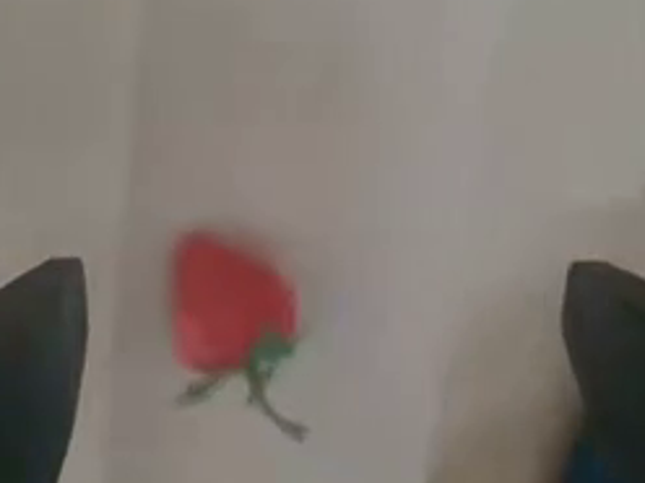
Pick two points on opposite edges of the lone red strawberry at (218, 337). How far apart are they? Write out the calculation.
True size ≈ 3.0 cm
Opposite edges: (173, 341), (298, 332)
Size in the image = sqrt((298 - 173)^2 + (341 - 332)^2) = 125 px
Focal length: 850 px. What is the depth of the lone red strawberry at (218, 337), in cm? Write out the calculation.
Distance = focal length * true size / size in the image = 850 * 3.0 / 125 = 20.4 cm
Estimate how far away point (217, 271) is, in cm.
20.8
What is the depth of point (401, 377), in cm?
23.4
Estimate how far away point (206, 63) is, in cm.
21.2
